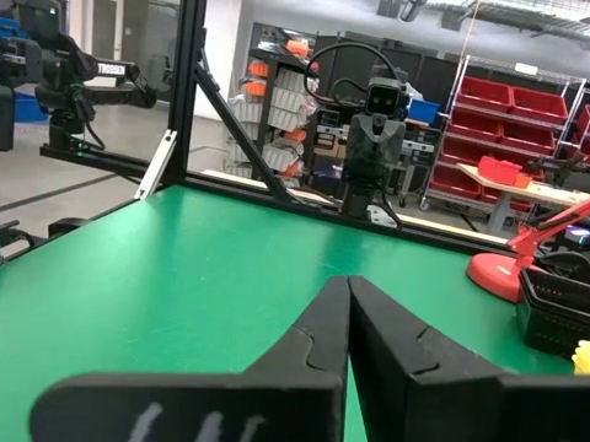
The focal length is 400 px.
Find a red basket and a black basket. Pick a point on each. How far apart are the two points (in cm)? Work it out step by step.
Red basket: at (541, 106), depth ≈ 365.8 cm
Black basket: at (568, 312), depth ≈ 42.5 cm
Offset in the image plane ≈ 224.1 cm
Depth offset = 365.8 - 42.5 = 323.3 cm
Distance = √(offset in the image plane² + depth offset²) = √(224.1² + 323.3²) = 393.4 cm
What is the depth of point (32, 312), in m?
0.34
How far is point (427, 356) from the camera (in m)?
0.06
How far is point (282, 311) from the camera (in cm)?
42.6
